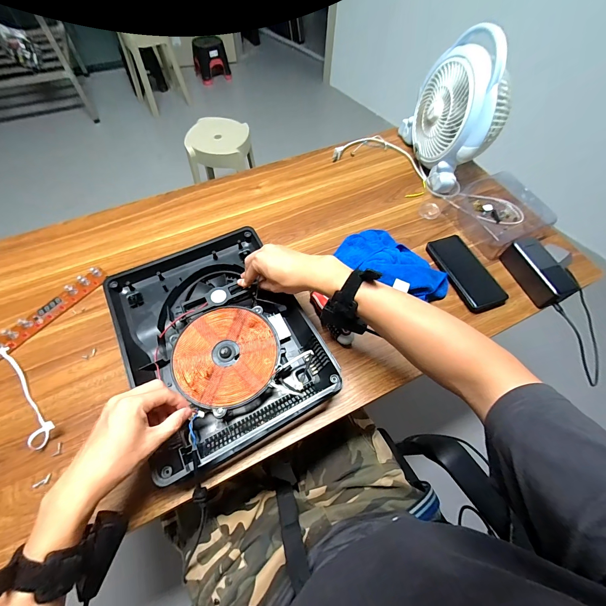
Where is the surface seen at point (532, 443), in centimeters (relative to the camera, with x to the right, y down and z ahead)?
(20.1, 12.2, 26.2)

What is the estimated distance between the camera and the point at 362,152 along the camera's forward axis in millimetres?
796

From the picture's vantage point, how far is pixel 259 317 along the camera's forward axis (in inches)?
18.74

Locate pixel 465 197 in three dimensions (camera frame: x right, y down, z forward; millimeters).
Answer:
(361, -235, 666)

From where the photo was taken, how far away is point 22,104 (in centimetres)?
194.3

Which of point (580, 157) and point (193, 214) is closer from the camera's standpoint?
point (193, 214)

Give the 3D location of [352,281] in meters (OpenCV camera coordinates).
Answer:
(0.065, -0.028, 0.392)

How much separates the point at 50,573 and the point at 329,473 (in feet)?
1.39

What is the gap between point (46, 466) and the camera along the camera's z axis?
0.42m

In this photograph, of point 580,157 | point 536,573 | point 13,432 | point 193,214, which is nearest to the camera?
point 536,573

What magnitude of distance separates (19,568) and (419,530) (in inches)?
17.30

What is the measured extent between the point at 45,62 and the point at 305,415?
106.35 inches

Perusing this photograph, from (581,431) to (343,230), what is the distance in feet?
1.63

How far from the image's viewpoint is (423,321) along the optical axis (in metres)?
0.35

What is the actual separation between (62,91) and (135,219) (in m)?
2.19

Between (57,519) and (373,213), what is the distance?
0.69 m

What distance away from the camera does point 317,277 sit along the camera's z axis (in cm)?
40.9

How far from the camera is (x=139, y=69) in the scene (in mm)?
1919

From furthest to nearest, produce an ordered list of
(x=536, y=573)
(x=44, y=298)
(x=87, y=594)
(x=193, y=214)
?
(x=193, y=214) → (x=44, y=298) → (x=87, y=594) → (x=536, y=573)

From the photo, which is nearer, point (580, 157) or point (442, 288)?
point (442, 288)

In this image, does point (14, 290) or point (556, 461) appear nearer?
point (556, 461)

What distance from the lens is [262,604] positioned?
47.2 centimetres

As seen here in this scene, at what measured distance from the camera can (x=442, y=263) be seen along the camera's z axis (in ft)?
1.97
